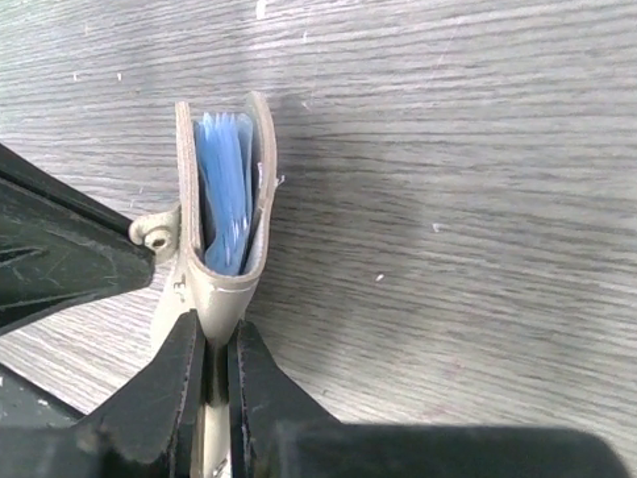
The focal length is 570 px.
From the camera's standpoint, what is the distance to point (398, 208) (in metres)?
0.173

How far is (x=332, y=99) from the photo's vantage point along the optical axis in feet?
0.593

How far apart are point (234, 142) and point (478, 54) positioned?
6.6cm

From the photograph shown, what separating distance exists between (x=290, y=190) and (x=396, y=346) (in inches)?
2.42

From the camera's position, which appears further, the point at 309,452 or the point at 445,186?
the point at 445,186

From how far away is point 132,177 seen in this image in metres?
0.240

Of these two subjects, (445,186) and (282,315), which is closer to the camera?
(445,186)

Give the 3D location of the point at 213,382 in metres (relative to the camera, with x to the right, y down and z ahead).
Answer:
(-0.024, 0.032, 0.125)

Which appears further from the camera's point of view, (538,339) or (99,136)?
(99,136)

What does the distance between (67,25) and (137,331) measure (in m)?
0.146

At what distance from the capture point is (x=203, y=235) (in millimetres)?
129

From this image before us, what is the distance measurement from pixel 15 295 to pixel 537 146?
149 mm

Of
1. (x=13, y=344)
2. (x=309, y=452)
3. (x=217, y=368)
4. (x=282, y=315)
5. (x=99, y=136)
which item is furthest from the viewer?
(x=13, y=344)

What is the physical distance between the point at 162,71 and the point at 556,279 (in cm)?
15.9

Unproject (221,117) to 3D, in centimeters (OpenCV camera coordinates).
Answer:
(-2.7, -3.3, 15.6)

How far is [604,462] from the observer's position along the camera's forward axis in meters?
0.035

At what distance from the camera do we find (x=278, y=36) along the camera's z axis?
0.189 m

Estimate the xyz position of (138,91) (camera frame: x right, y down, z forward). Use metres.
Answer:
(-0.075, -0.062, 0.232)

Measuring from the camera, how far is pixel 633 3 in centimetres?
13.7

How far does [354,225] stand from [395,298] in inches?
1.00

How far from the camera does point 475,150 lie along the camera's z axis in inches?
6.25

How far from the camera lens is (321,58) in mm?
181

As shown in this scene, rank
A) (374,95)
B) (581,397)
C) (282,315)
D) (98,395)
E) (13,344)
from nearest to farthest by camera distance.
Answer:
(581,397)
(374,95)
(282,315)
(98,395)
(13,344)
